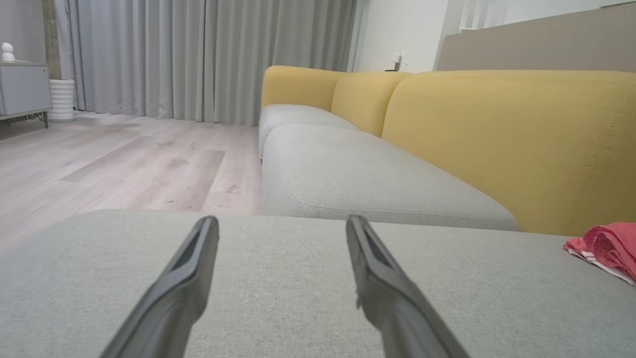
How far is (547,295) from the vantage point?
0.35m

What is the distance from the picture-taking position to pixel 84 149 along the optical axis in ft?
6.35

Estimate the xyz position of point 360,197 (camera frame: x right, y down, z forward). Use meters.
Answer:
(0.089, 0.040, 0.700)

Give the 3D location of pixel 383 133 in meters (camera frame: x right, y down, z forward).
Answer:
(0.334, -0.236, 1.733)

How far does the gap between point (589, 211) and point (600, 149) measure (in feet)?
0.43

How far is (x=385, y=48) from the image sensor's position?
104.46 inches

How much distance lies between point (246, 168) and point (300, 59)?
205.0 centimetres

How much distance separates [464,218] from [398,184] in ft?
0.51

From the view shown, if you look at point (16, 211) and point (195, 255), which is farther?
point (16, 211)

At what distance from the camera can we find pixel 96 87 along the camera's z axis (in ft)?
10.65

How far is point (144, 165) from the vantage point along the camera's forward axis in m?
1.79

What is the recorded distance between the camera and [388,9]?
8.808 ft

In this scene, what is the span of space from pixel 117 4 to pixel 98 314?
389.4 cm

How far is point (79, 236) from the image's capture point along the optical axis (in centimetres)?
35.4

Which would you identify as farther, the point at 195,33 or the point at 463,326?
the point at 195,33

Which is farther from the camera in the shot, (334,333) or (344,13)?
(344,13)

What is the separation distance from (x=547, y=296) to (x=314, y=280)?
0.25 meters

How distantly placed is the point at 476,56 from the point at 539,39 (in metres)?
0.35

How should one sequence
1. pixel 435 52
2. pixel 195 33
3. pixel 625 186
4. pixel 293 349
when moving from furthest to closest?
pixel 195 33 > pixel 435 52 > pixel 625 186 > pixel 293 349

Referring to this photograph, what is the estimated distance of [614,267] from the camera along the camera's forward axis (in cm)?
43.5

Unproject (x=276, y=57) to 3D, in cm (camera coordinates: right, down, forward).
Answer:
(-45.9, -132.2, 355.6)

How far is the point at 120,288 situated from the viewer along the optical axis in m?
0.27

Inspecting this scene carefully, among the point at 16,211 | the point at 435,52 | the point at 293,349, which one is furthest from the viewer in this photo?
the point at 435,52
